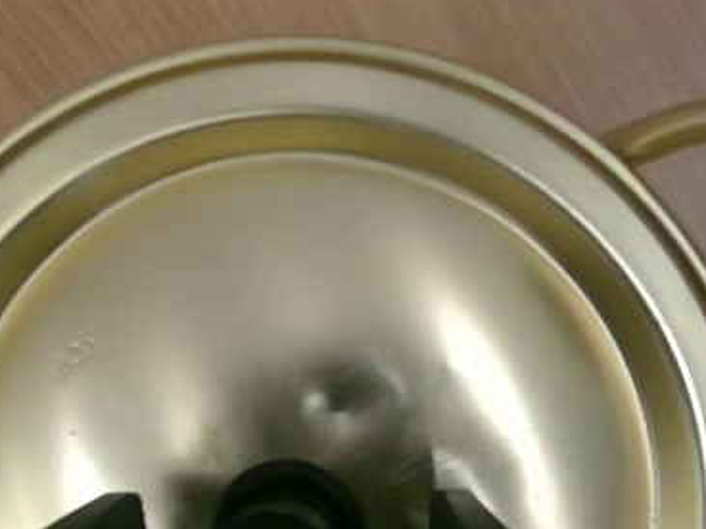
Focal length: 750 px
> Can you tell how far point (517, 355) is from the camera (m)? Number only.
0.134
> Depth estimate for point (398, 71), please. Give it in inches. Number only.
5.2
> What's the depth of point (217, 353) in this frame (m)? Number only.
0.136
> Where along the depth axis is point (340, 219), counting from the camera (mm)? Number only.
136
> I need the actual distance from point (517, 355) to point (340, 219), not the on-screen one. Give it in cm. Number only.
4.0
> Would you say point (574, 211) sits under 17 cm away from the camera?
Yep
